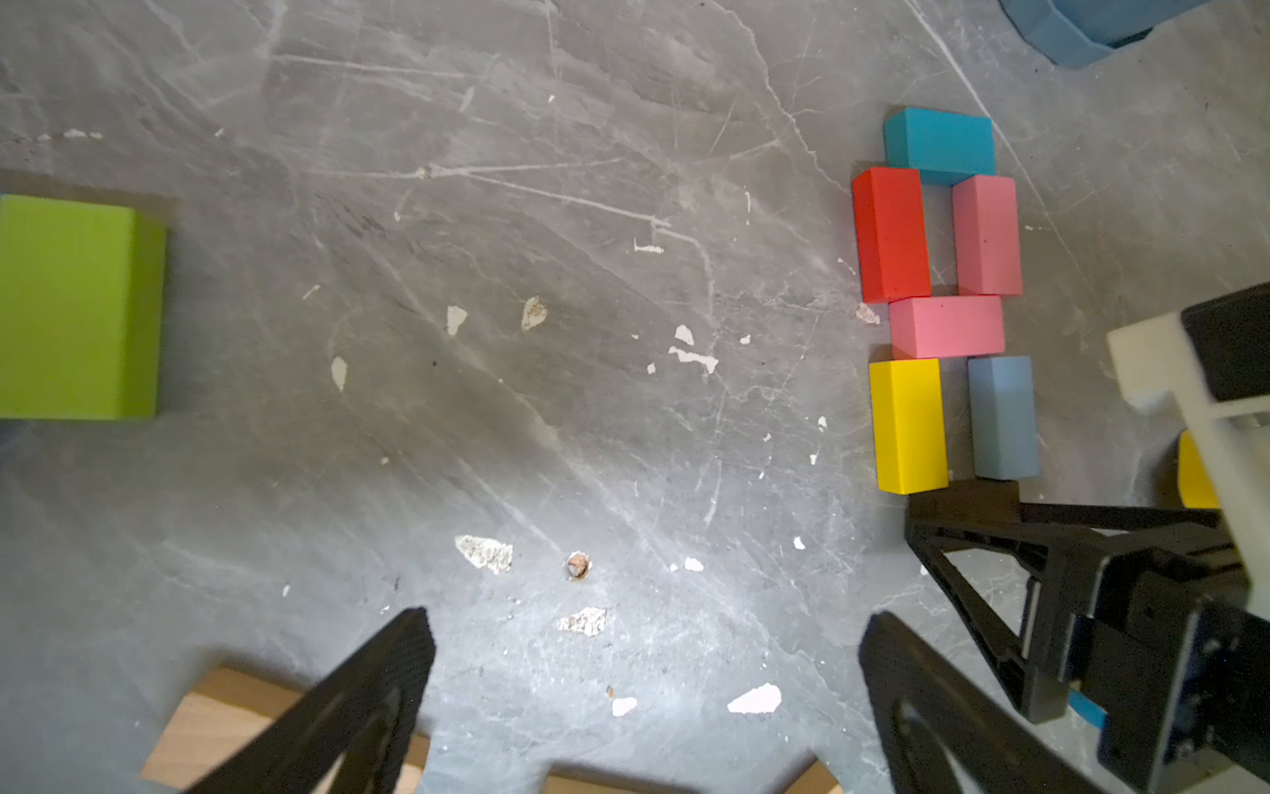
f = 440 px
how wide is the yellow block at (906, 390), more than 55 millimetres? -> no
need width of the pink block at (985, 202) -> 33 millimetres
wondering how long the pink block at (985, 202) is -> 60 millimetres
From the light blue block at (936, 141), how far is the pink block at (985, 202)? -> 42 millimetres
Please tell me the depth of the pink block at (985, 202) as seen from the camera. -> 238 millimetres
